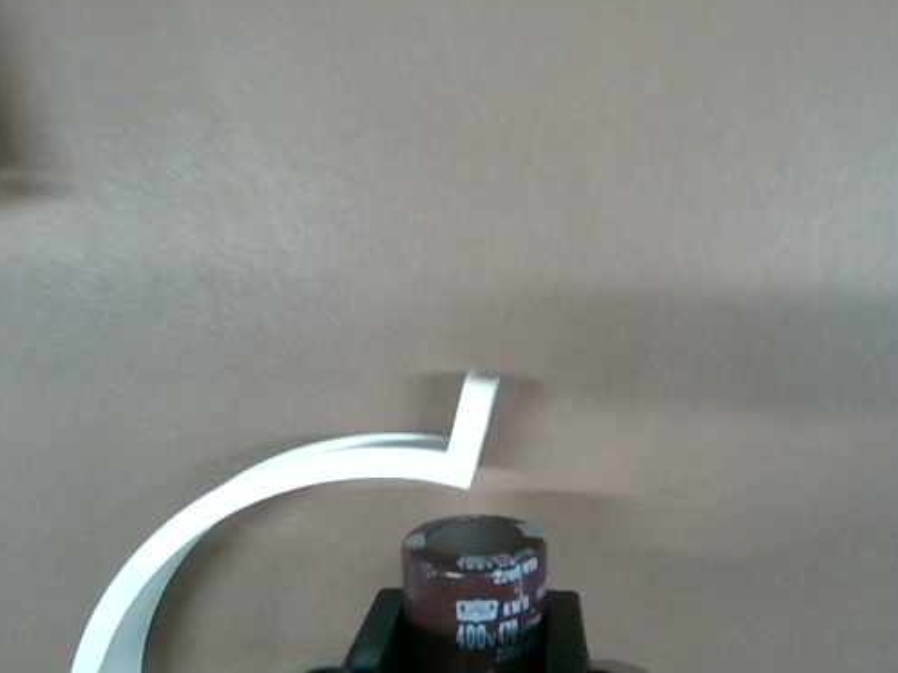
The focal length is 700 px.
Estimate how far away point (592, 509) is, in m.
0.19
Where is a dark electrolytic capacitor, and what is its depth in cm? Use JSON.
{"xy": [471, 568], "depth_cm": 13.1}
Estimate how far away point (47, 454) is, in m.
0.19
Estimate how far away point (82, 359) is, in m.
0.18
